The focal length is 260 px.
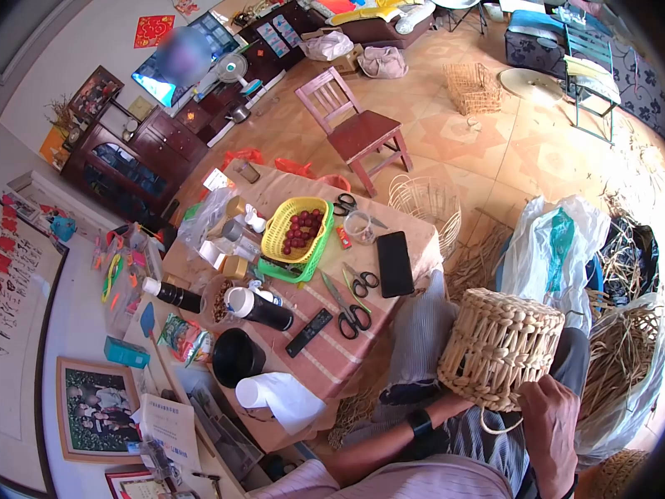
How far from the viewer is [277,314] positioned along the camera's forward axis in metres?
0.591

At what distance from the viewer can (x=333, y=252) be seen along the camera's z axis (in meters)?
0.696

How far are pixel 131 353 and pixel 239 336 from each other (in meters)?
0.469

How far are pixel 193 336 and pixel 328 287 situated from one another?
0.397 m

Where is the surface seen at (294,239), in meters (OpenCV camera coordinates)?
(-0.113, -0.029, 0.751)

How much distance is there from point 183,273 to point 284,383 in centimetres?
72.1

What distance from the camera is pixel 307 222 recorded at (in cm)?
76.2

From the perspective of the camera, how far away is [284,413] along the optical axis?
19.07 inches

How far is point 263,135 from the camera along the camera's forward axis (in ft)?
7.305

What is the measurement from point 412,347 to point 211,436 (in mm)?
688

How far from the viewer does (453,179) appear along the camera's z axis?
1099 mm

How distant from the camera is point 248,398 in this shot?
462mm

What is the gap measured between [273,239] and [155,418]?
692 millimetres

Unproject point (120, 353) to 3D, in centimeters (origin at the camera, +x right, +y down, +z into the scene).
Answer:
(-74.3, 37.0, 61.1)

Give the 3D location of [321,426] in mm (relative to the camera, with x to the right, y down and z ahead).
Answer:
(-22, 519, 616)

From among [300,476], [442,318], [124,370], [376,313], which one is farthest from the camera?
[124,370]

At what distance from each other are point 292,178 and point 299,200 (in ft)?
0.713

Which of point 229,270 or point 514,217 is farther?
point 514,217

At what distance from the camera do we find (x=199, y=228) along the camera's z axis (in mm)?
839

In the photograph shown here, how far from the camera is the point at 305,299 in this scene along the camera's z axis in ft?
2.189

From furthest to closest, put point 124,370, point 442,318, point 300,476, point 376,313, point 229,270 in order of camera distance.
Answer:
point 124,370 → point 229,270 → point 376,313 → point 442,318 → point 300,476

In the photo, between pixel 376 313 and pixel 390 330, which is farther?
pixel 390 330

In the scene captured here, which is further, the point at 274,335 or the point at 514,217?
the point at 514,217
